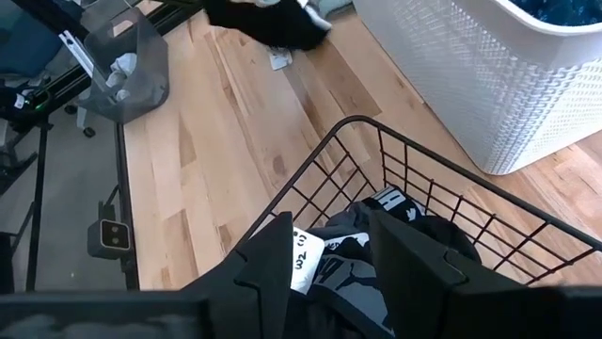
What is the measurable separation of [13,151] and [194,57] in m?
2.924

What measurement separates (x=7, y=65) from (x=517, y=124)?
8.626ft

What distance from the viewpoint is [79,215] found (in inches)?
73.36

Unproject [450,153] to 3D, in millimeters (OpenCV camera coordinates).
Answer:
(159, -20, 338)

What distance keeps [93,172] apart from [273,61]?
201.5 cm

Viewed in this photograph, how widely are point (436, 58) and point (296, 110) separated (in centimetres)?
22.0

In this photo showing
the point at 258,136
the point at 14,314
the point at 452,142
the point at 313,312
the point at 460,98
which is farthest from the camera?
the point at 258,136

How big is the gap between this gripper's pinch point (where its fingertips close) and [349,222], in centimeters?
19.3

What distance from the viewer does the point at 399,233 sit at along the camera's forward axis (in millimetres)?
84

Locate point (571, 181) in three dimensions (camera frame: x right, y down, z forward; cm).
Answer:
(25.1, 1.0, 28.7)

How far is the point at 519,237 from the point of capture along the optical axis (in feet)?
0.932

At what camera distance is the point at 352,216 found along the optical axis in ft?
0.995

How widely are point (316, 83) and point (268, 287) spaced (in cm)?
41.1

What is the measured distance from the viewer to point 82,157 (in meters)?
2.096

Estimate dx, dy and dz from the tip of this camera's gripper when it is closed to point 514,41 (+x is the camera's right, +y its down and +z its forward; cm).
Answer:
(9.1, -8.2, 3.9)

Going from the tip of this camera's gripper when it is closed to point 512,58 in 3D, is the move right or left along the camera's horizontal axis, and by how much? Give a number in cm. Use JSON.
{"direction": "right", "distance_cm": 9.6}

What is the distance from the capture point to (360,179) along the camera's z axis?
0.362 m

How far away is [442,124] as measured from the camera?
354 millimetres

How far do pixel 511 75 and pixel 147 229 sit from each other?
1.551 feet

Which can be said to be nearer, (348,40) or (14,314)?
(14,314)

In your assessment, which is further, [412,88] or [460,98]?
[412,88]

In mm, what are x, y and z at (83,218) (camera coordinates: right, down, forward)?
(-1368, 294, 1837)

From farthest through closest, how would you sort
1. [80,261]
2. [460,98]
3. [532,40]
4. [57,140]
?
[57,140], [80,261], [460,98], [532,40]

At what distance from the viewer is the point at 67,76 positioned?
2.281ft

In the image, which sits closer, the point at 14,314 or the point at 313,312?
the point at 14,314

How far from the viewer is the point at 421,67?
0.311 m

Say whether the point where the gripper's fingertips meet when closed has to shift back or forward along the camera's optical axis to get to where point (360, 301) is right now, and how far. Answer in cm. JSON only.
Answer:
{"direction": "forward", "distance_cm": 8.7}
